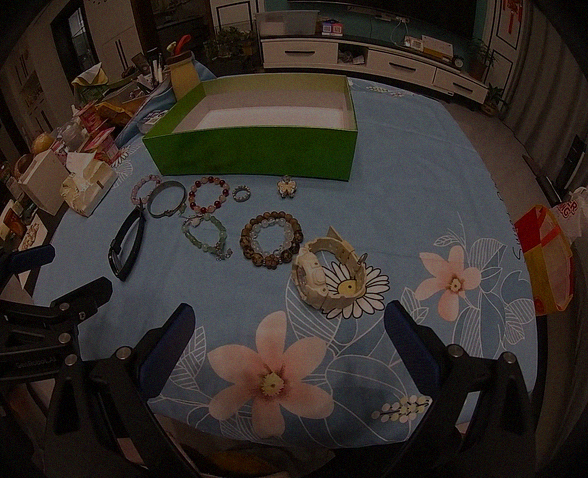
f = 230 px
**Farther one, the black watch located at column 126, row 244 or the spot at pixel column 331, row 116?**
The spot at pixel column 331, row 116

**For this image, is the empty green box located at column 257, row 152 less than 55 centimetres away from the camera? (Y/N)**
Y

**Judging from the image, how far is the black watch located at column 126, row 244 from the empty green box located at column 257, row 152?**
Approximately 20.2 centimetres

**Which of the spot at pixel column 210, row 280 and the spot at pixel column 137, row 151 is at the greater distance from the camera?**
The spot at pixel column 137, row 151

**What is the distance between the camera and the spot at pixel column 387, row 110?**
Approximately 37.8 centimetres

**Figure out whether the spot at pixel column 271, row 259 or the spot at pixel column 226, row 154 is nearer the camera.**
The spot at pixel column 271, row 259

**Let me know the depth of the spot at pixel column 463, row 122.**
Approximately 125.7 centimetres

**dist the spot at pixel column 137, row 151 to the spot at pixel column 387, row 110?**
Approximately 50.6 centimetres

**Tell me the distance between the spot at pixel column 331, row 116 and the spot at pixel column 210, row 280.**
Approximately 33.1 centimetres

